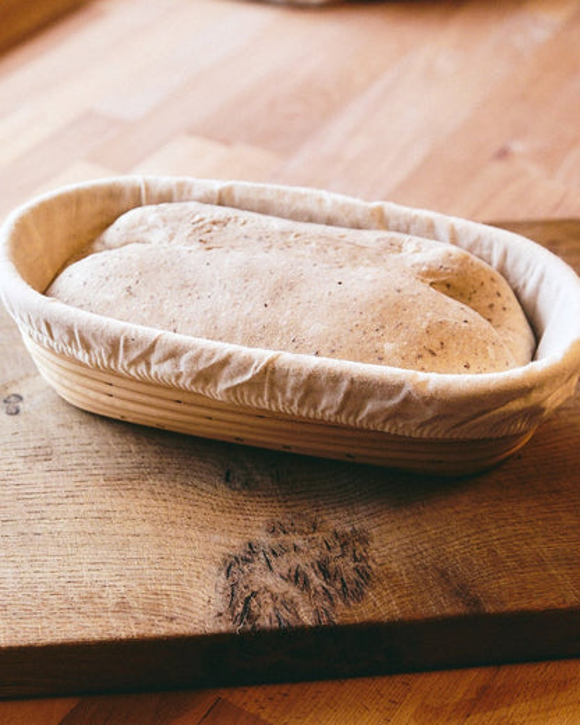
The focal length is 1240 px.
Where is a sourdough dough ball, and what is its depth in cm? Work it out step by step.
Location: (301, 290)
Endpoints: (80, 257), (527, 324)
Apparent size = sqrt((527 - 80)^2 + (324 - 257)^2) = 452 px
Real size: about 23.5 cm
Depth = focal length * real size / apparent size = 1240 * 23.5 / 452 = 64.5 cm
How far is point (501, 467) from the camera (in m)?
0.66
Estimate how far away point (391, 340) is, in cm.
61.2
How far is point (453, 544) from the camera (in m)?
0.62
